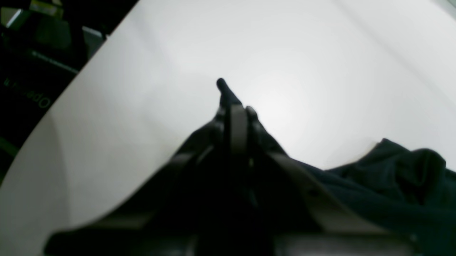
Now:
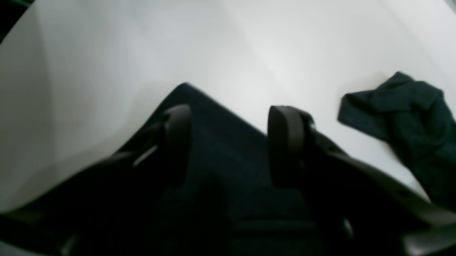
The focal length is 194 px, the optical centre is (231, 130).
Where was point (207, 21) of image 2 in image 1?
[208, 111]
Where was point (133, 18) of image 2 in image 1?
[139, 118]
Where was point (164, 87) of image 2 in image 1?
hidden
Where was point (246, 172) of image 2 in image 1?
out of view
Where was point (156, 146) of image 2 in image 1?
on the gripper
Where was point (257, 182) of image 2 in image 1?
out of view
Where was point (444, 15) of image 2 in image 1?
out of view
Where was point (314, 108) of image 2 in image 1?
hidden
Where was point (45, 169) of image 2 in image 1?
out of view
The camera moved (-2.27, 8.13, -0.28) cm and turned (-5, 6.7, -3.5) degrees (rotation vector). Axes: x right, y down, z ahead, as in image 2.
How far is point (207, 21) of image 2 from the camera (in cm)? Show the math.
Match in image 1: (208, 111)
Lens distortion: small
Corrected for the turn = (208, 111) rotated by (5, -6.7, 3.5) degrees = (186, 91)
Disparity in y = 91 − 21 = 70 px
Pixels from centre = 91 − 130 = -39 px
Depth = (focal length × move down − pixels from centre × move ahead) / disparity = (194 × 8.13 − (-39) × (-0.28)) / 70 = (1577.22 − 10.92) / 70 = 1566.3 / 70 = 22.4 cm
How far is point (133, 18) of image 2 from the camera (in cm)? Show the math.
Match in image 1: (139, 118)
Lens distortion: small
Corrected for the turn = (139, 118) rotated by (5, -6.7, 3.5) degrees = (110, 93)
Disparity in y = 93 − 18 = 75 px
Pixels from centre = 93 − 130 = -37 px
Depth = (focal length × move down − pixels from centre × move ahead) / disparity = (194 × 8.13 − (-37) × (-0.28)) / 75 = (1577.22 − 10.36) / 75 = 1566.86 / 75 = 20.9 cm
